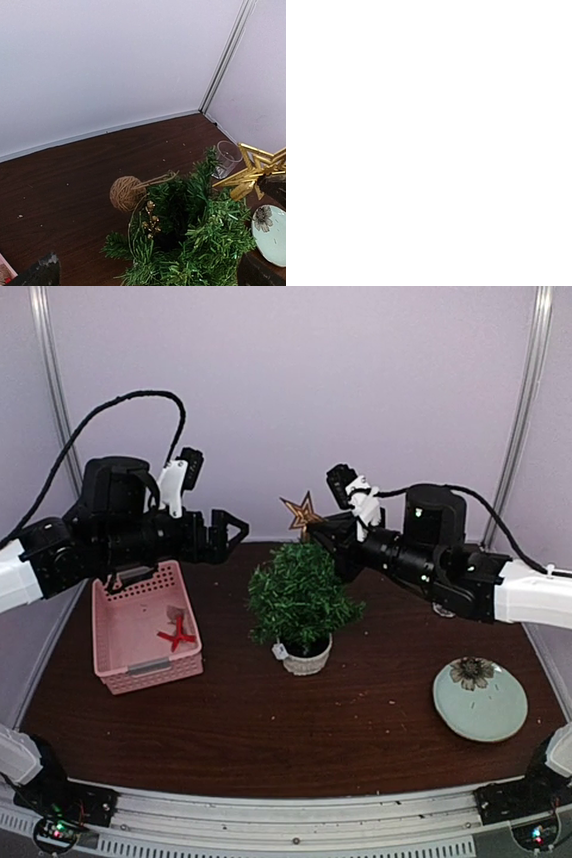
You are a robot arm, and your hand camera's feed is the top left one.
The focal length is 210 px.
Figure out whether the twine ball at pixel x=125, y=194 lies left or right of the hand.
Left.
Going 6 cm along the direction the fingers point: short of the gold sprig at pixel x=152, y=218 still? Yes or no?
yes
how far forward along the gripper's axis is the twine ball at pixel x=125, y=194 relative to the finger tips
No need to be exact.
0.18 m more.
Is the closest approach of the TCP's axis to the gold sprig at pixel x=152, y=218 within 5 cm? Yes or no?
no
